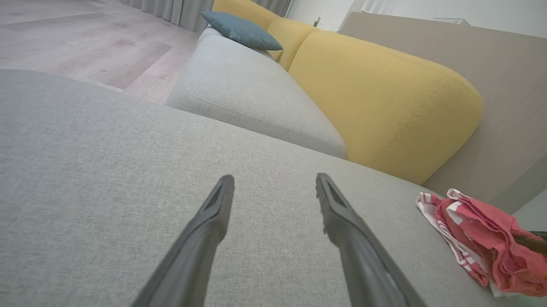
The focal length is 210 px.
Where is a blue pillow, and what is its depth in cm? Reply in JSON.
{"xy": [236, 28], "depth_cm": 141.2}
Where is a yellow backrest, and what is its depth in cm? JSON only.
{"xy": [399, 105], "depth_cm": 61.8}
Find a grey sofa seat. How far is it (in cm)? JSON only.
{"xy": [116, 160], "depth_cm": 19.7}
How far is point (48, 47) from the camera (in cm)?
101.6
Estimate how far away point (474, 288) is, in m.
0.275
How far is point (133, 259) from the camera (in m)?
0.138
